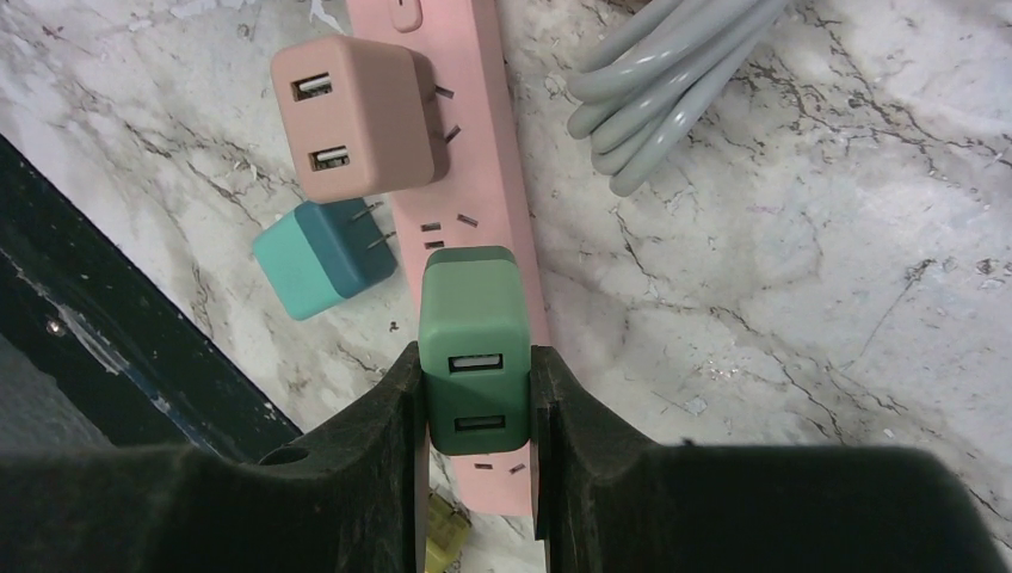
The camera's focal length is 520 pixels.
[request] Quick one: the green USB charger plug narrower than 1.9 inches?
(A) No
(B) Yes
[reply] (B) Yes
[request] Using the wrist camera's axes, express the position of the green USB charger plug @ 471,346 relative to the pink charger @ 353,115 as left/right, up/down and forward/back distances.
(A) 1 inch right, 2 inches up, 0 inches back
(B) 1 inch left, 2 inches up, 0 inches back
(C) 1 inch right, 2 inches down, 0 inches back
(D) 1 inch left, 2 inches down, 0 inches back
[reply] (C) 1 inch right, 2 inches down, 0 inches back
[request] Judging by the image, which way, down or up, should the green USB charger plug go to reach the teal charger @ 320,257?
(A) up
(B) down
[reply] (A) up
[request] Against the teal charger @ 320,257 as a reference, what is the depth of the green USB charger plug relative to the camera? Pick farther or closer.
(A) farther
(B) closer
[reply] (B) closer
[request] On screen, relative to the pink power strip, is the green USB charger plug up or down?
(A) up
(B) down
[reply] (B) down
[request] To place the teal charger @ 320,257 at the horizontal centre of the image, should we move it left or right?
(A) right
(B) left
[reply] (A) right
